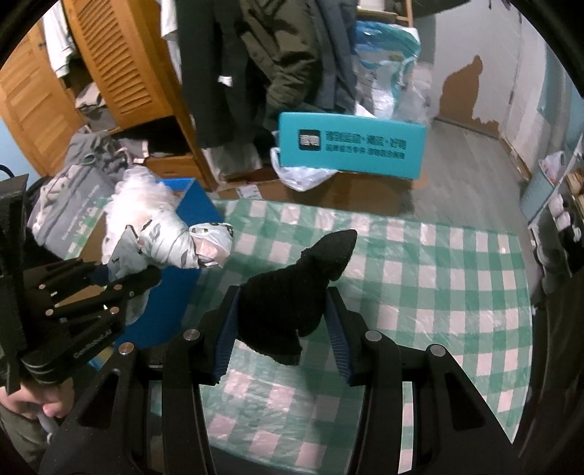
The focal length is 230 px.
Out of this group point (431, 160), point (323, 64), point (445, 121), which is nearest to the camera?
point (323, 64)

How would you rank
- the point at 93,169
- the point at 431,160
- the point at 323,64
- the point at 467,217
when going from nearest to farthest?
the point at 323,64 < the point at 93,169 < the point at 467,217 < the point at 431,160

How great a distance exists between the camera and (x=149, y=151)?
2.983ft

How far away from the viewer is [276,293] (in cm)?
11.2

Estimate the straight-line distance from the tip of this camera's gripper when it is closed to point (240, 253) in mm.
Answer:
232

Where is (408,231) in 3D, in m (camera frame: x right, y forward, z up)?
(0.201, 0.321, 0.009)

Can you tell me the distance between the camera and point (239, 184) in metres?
0.812

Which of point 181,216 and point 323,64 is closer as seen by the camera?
point 181,216

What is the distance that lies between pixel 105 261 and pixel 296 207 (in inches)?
12.98

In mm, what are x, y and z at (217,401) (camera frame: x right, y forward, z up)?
(-86, 231, -217)

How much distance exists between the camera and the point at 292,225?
1.203 feet

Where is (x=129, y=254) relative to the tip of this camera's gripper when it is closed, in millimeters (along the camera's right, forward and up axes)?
(-125, 23, 22)

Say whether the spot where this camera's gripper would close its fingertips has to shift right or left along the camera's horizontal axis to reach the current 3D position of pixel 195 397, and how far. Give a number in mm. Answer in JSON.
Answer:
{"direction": "left", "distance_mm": 26}

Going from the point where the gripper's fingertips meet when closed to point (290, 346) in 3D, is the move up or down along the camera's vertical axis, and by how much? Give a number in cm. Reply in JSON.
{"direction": "down", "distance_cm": 2.0}

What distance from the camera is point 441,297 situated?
27.0 cm

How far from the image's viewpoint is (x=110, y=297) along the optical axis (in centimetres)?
11.9

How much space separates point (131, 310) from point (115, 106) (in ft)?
3.200

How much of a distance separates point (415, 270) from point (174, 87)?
2.858 feet

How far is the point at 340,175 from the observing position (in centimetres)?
52.0

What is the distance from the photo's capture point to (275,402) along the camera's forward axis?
0.230 metres

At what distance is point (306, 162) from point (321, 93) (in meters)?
0.171

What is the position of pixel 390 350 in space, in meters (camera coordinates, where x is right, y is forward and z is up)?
(0.037, 0.064, -0.039)

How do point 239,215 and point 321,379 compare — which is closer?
point 321,379

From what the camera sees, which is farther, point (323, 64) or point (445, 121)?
point (445, 121)

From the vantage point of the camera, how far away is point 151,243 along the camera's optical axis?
0.492ft

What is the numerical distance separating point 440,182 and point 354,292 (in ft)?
2.851

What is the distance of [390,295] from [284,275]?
0.241 metres
